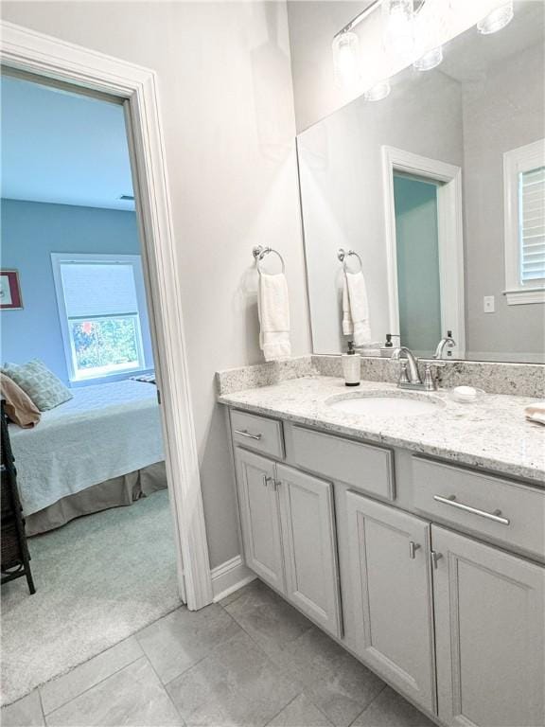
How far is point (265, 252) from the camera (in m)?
1.81
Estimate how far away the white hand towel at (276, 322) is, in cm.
175.1
